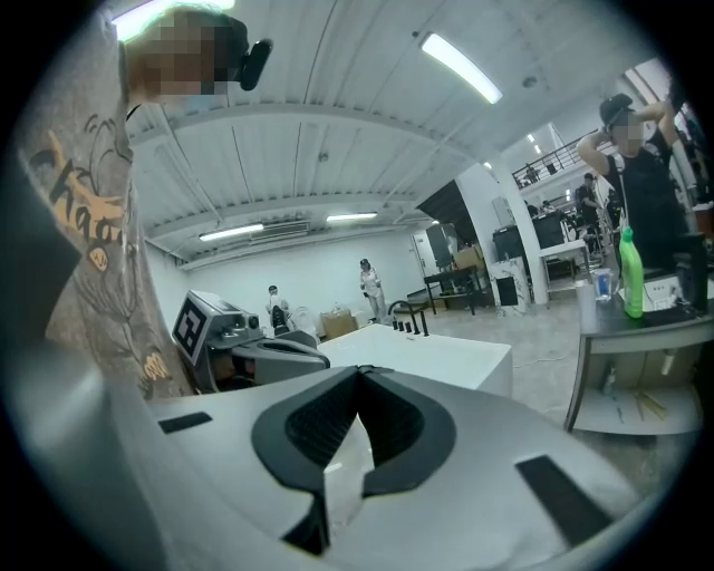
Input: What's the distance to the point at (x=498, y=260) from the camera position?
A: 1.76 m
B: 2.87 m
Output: B
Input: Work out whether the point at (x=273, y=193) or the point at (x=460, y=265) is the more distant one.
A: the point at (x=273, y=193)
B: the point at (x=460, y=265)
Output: B
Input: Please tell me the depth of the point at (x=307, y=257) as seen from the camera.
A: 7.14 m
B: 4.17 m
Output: B
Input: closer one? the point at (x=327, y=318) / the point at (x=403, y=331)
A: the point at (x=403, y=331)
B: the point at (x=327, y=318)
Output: A
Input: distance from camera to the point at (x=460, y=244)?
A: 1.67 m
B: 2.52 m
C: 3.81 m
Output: C
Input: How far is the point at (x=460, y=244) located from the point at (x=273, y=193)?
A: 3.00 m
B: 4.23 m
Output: B
